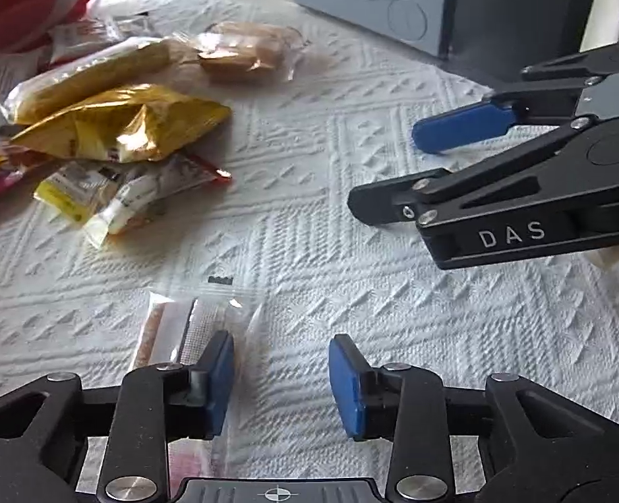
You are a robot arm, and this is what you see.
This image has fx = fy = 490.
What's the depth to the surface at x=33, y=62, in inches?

10.9 inches

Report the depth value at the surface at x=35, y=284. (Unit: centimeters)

19.9 centimeters

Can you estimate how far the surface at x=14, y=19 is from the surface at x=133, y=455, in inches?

14.8 inches

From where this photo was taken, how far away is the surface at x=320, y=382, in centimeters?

17.4 centimeters

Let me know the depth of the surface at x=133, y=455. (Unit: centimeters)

6.9 centimeters

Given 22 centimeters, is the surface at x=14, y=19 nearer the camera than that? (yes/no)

no

